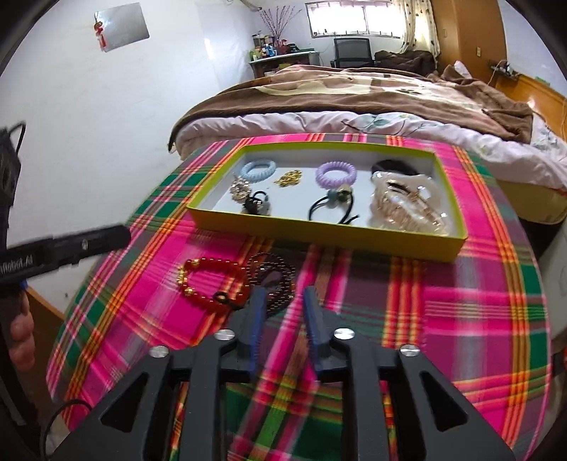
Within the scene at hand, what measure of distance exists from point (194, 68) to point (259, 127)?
56.06 inches

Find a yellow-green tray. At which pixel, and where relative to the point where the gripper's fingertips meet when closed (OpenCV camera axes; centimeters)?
(319, 232), offset (3.1, -4.1, 5.3)

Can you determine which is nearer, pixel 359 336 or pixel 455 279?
pixel 359 336

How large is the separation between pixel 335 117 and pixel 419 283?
0.575m

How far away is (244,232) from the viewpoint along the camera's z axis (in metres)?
0.219

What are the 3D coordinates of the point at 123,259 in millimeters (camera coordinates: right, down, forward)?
(-221, 30, 244)

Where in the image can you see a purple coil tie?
(335, 173)

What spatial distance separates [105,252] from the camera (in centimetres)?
11.5

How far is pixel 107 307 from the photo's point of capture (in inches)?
7.56

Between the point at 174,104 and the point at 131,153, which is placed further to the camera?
the point at 174,104

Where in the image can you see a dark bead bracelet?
(272, 280)

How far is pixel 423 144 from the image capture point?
0.294m

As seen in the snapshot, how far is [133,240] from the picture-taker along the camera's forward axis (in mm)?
267

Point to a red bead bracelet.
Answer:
[209,284]

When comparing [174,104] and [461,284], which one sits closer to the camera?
[461,284]

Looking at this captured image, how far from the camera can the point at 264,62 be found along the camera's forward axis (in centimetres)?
200.7

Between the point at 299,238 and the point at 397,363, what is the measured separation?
0.481ft

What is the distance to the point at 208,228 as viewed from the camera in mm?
241

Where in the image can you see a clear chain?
[404, 206]

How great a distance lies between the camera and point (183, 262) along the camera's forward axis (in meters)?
0.218

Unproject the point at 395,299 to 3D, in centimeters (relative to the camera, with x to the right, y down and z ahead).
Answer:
(8.8, 4.7, 14.8)

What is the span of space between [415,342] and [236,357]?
0.416ft
